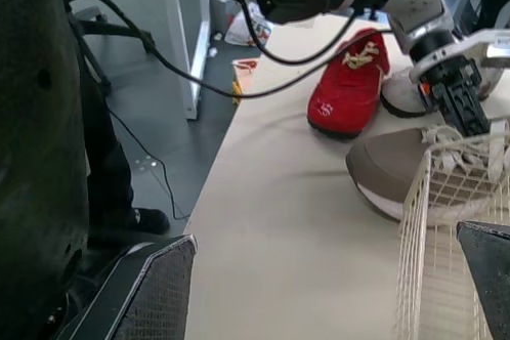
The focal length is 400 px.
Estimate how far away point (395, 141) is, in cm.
37.8
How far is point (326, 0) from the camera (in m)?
0.34
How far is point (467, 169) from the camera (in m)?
0.32
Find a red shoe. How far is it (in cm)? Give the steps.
Pixel: (344, 99)
Opposite edges: (326, 69), (378, 95)
Apparent size = √((378 − 326)² + (95 − 69)²) = 58 px
Real size ≈ 7.0 cm
Depth = focal length × real size / apparent size = 400 × 7.0 / 58 = 48.3 cm
